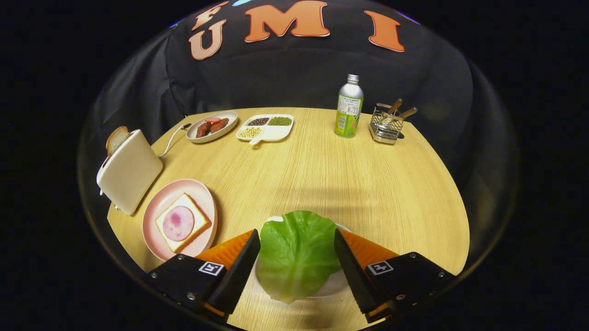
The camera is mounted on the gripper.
the leafy greens located at (297,255) distance from lens ... 0.134 m.
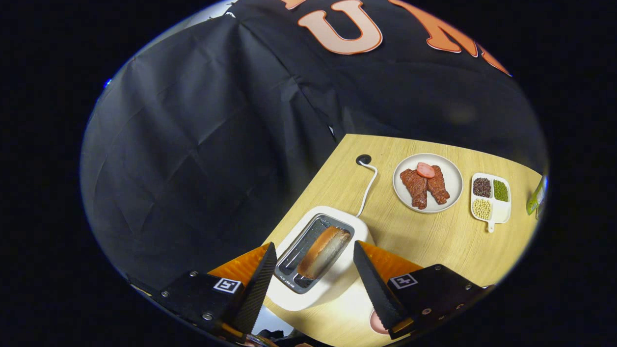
the white toaster located at (333,282) distance from lens ... 0.173 m.
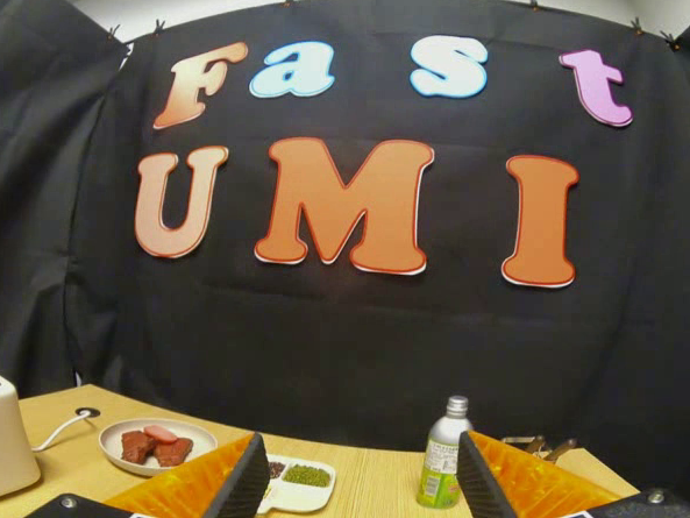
pixel (378,225) distance from lens ... 0.777 m.
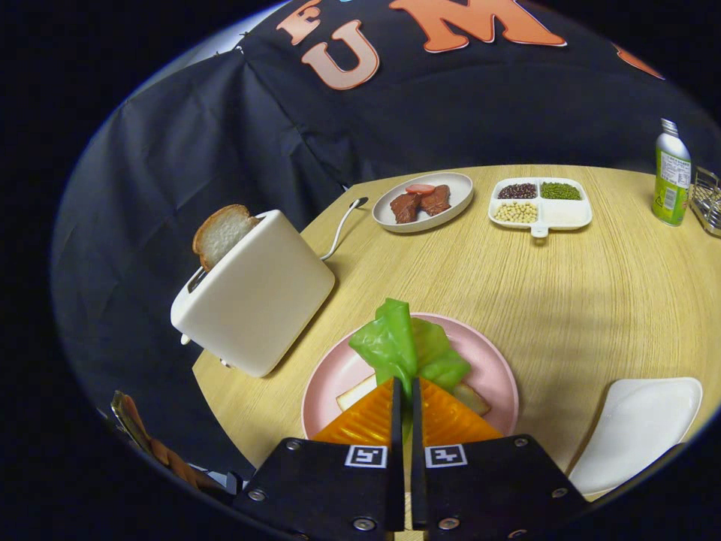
the pink plate located at (499,368) distance from lens ... 0.156 m.
